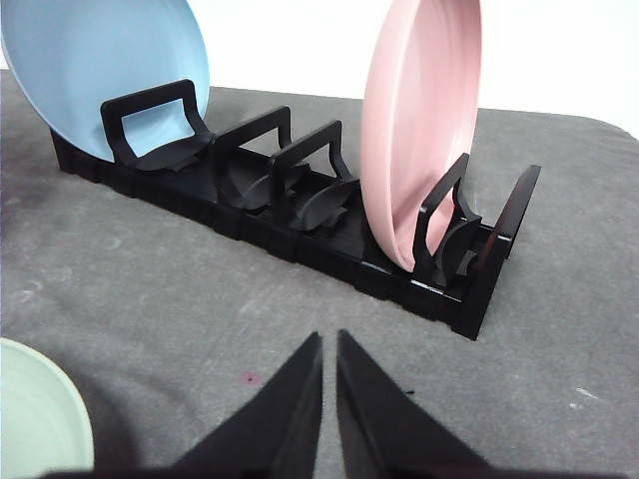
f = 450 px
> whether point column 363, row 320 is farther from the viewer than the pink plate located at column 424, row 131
No.
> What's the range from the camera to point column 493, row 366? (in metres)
About 0.274 m from the camera.
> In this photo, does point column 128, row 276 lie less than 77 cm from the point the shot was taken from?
Yes.
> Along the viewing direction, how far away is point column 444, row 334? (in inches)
It's 11.5 in away.
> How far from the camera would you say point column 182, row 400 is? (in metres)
Point column 182, row 400 sits about 0.237 m away.
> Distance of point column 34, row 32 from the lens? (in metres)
Roughly 0.354 m.
